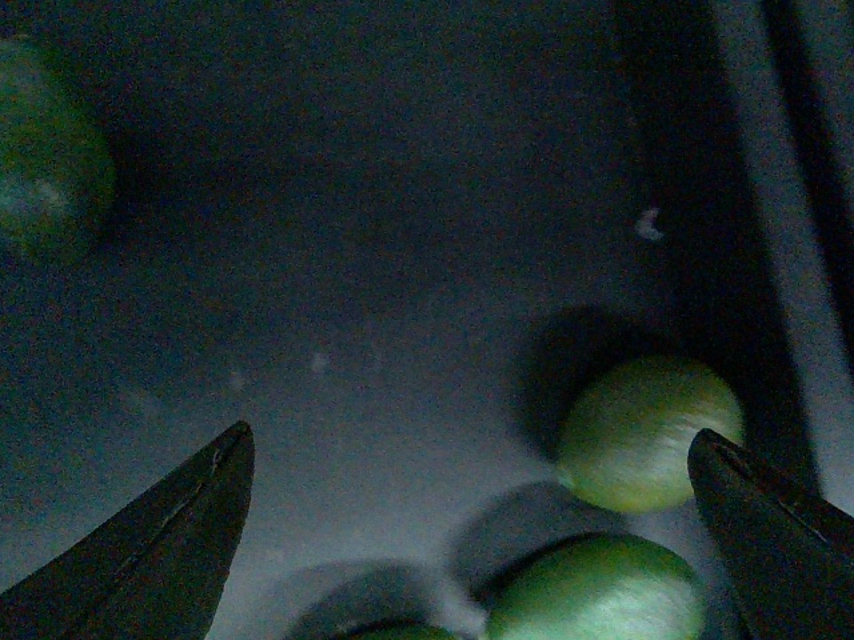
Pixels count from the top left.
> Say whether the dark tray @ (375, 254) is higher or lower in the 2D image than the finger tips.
Higher
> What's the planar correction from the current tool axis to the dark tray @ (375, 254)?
Left by 34mm, down by 30mm
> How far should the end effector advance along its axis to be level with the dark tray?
167mm
